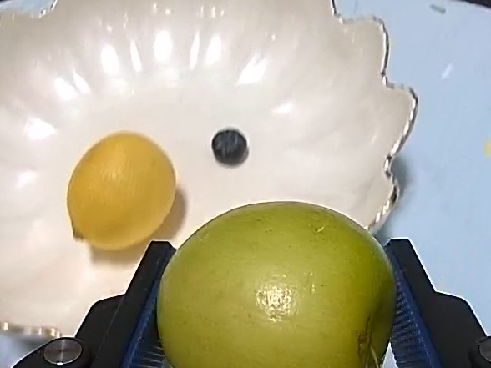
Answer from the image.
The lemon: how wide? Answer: 0.053 m, roughly.
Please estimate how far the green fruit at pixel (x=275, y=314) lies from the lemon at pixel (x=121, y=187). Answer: They're about 0.172 m apart.
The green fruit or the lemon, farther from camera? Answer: The more distant is the lemon.
